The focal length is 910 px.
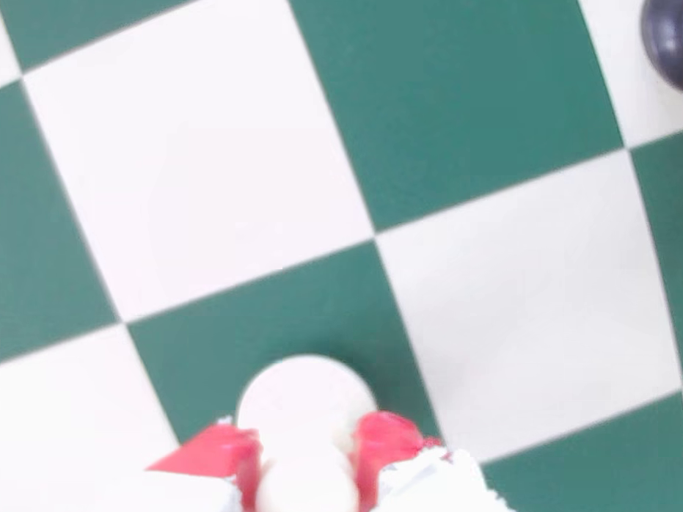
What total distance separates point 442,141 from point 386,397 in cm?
3.6

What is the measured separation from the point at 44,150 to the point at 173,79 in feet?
0.067

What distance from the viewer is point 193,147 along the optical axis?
0.118 meters

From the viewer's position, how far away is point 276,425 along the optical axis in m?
0.110

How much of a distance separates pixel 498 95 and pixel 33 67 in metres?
0.062

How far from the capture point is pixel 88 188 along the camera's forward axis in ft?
0.390

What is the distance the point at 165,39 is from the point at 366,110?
2.8cm

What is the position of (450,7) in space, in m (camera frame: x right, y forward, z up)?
(0.014, 0.113, 0.032)

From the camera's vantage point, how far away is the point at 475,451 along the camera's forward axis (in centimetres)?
12.8

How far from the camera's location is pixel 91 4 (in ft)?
0.370

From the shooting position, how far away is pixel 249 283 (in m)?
0.122

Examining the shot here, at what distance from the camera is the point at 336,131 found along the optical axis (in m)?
0.117

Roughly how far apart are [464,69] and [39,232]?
62 mm

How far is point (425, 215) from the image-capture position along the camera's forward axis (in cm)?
12.0

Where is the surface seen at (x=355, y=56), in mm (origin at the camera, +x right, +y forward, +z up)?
(2, 115, 26)

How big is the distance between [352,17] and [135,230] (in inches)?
1.60

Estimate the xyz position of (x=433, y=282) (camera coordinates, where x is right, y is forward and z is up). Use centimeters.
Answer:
(1.2, 12.2, -0.4)

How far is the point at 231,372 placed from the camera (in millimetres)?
125
